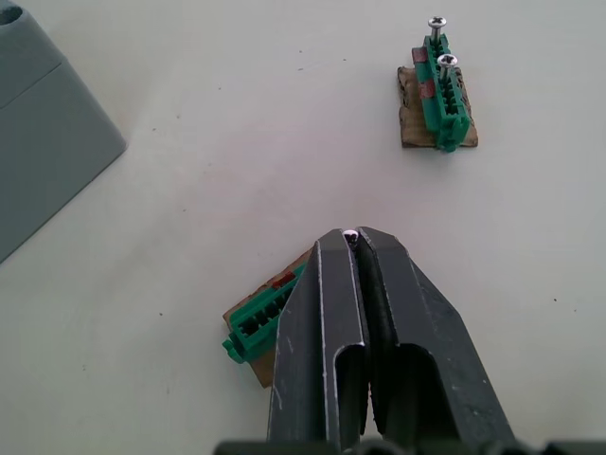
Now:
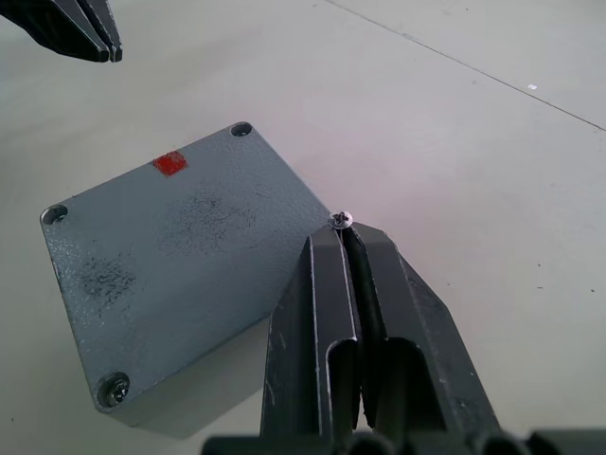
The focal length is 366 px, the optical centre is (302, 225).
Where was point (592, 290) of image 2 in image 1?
[342, 61]
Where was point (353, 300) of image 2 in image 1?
on the gripper
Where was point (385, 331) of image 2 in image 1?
on the gripper
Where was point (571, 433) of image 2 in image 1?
on the gripper
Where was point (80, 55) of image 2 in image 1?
out of view
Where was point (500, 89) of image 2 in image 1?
out of view
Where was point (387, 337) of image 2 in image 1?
on the gripper
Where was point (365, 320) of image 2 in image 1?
on the gripper
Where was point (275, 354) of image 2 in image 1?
on the gripper
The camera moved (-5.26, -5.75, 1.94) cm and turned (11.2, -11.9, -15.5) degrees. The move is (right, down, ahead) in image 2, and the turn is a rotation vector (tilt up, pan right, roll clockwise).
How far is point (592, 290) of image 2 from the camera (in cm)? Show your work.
Match in image 1: (342, 61)
Lens distortion: too large to triangulate
Depth ≈ 14.9 cm
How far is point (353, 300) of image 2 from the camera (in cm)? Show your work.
Match in image 1: it moves with the camera, so can't triangulate
Depth ≈ 6.5 cm
